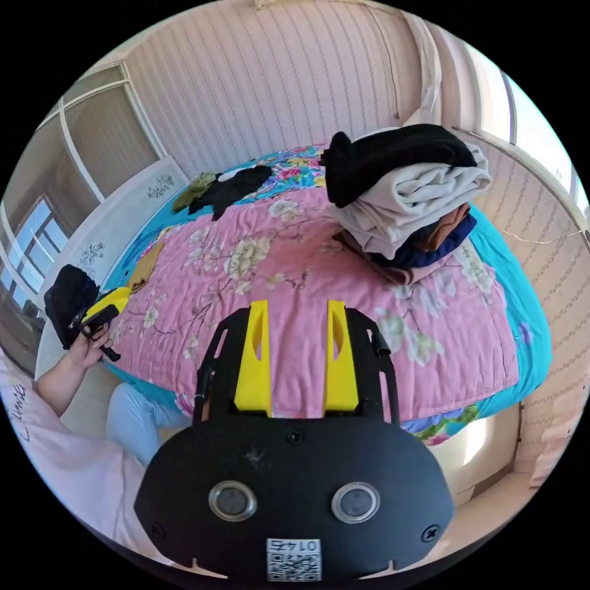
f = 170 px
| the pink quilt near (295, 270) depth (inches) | 19.3 |
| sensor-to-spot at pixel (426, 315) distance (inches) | 13.3 |
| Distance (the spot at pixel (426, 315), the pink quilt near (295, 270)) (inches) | 14.3 |
